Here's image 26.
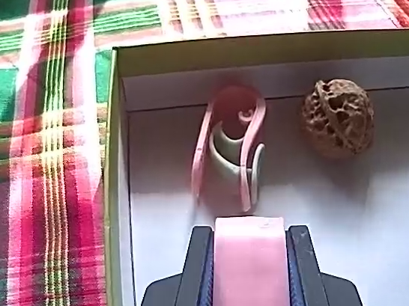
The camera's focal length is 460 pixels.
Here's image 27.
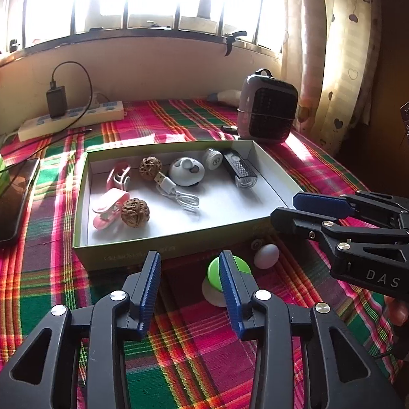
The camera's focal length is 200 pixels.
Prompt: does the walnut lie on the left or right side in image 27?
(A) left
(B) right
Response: A

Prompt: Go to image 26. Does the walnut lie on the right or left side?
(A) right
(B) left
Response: A

